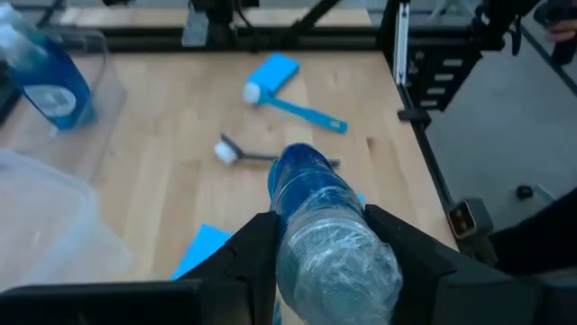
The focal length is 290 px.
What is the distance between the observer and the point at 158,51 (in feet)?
2.058

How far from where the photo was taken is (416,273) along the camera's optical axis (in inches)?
2.60

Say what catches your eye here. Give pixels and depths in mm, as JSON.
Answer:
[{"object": "blue bottle", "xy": [326, 225], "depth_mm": 74}]

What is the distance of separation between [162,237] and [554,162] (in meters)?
1.897

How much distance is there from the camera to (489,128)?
5.285 ft

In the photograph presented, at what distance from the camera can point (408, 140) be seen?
51.7 centimetres

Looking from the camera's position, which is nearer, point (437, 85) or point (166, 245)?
point (166, 245)

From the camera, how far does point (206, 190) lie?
1.458ft

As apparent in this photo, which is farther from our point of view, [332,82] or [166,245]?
[332,82]

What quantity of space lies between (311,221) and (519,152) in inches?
74.32

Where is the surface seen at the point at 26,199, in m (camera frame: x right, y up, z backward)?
(-0.388, -0.050, -0.424)

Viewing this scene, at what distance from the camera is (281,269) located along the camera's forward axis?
0.077 metres

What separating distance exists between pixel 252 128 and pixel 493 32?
603 mm

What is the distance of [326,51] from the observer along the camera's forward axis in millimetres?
656

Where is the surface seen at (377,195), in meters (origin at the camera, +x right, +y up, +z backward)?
(0.134, -0.046, -0.451)

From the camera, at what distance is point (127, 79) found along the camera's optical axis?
57.6 cm

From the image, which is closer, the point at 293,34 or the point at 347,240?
the point at 347,240

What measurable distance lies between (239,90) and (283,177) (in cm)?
48.6
